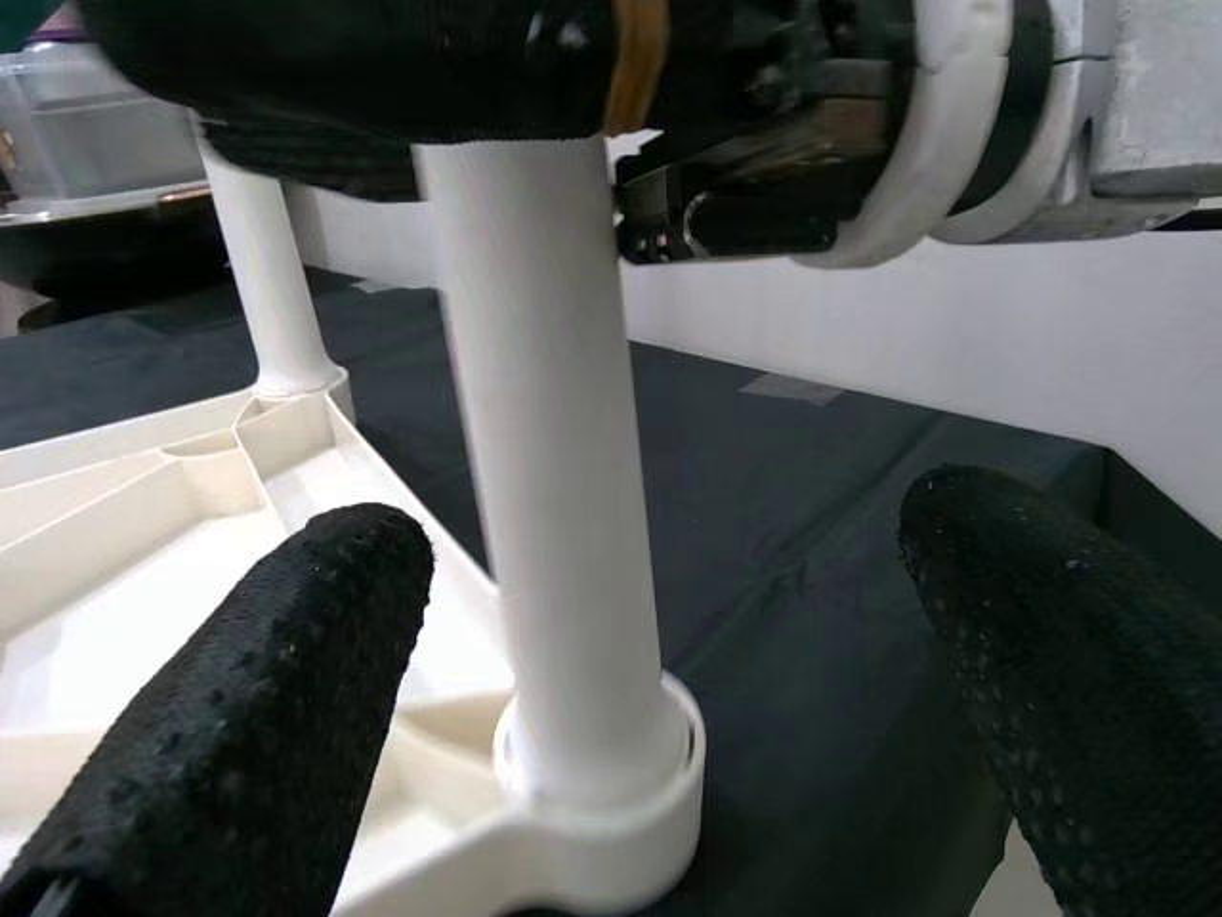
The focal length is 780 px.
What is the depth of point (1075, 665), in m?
0.067
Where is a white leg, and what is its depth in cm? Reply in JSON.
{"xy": [520, 209], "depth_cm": 13.5}
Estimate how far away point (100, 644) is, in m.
0.299
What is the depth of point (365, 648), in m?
0.077
